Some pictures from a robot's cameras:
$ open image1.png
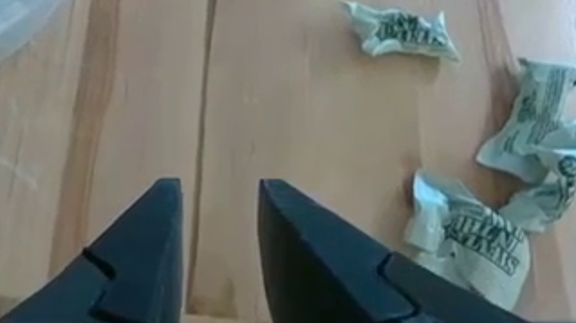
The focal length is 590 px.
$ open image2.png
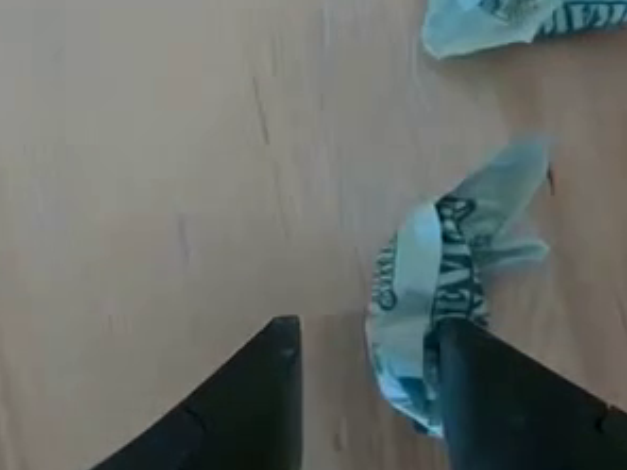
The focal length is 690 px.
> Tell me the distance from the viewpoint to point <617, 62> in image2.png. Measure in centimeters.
Estimated at 13.5 centimeters.
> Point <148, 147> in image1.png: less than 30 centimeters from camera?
yes
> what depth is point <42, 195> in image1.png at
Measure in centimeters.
Around 17.6 centimeters.
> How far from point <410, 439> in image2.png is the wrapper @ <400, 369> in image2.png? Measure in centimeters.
About 2.1 centimeters, straight-line.
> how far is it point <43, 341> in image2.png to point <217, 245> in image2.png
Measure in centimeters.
I get 3.5 centimeters.
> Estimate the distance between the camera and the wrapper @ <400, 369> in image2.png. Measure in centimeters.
Its depth is about 11.0 centimeters.
